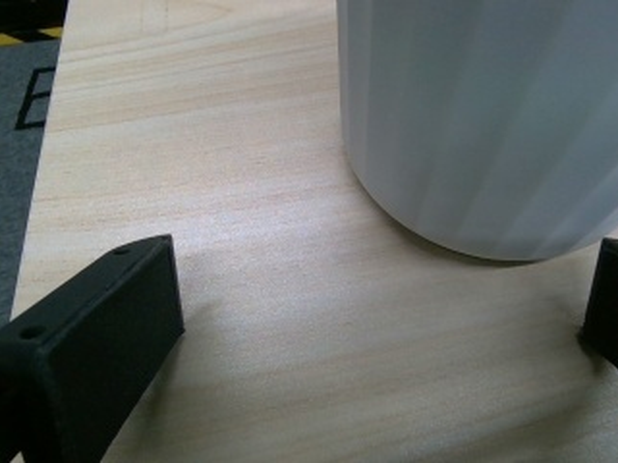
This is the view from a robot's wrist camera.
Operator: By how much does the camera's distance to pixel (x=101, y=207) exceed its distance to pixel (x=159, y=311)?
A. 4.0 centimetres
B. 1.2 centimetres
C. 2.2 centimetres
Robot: A.
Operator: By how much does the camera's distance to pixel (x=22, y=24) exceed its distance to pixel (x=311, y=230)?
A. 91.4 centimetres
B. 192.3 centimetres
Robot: A.
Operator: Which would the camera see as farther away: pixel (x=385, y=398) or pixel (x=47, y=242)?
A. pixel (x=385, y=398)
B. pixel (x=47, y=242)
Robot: B.
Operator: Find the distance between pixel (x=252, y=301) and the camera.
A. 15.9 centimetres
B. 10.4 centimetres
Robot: B.
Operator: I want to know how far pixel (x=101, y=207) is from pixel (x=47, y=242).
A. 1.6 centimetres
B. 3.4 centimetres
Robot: A.
